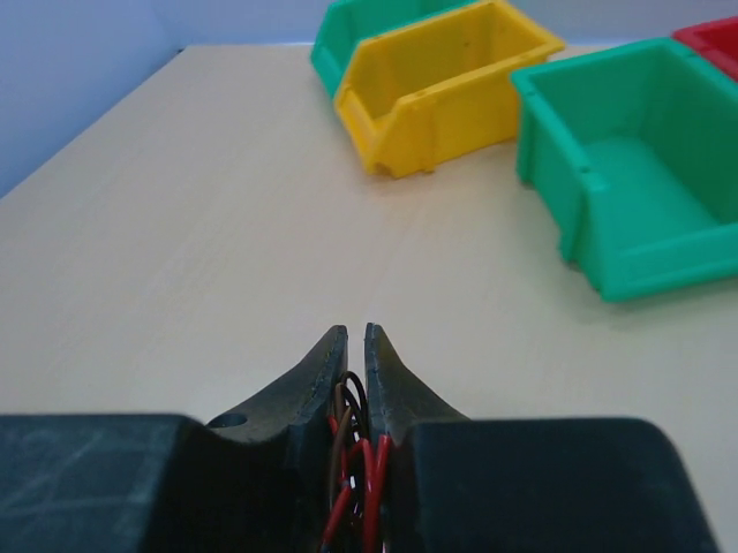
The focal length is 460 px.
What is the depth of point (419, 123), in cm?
36.2
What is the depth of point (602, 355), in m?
0.271
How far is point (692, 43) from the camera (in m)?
0.313
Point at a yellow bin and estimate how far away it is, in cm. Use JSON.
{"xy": [427, 97], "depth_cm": 34.7}
